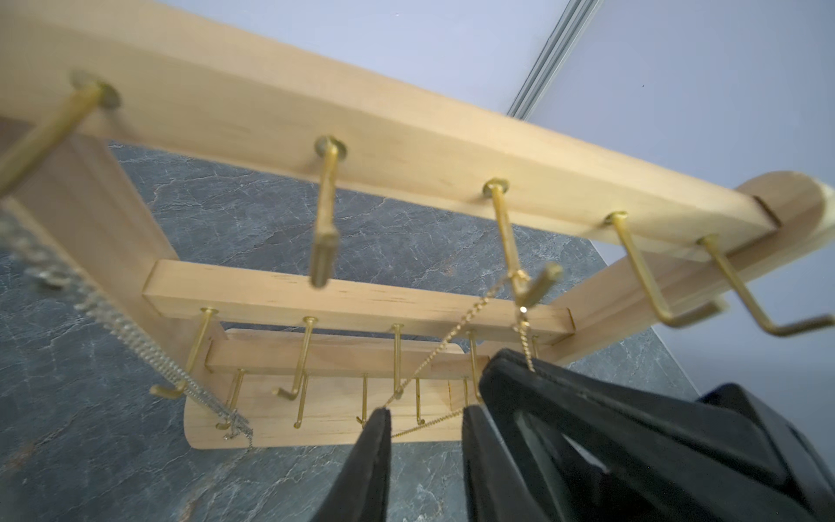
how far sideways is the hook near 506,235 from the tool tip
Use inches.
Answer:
The lateral offset of the hook near 506,235 from the gripper fingertips is 0.8 inches to the right.
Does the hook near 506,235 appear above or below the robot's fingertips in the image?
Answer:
The hook near 506,235 appears above the robot's fingertips in the image.
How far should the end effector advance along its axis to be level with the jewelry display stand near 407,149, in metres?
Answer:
Projected onto the approach axis, the distance from the fingertips to the jewelry display stand near 407,149 comes to 0.008 metres.
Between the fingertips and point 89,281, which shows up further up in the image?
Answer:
In the image, point 89,281 appears further up.
